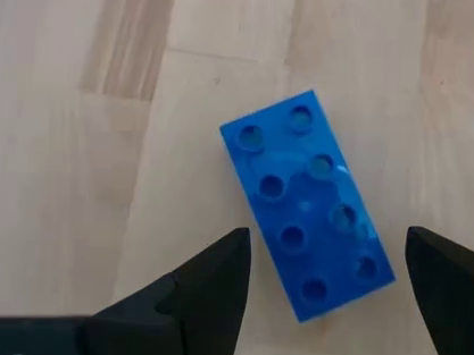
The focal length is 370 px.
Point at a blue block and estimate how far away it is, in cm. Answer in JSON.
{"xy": [314, 220], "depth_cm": 10.9}
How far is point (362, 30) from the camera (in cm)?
13.8
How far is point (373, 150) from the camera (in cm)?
13.3
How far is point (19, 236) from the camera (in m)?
0.127
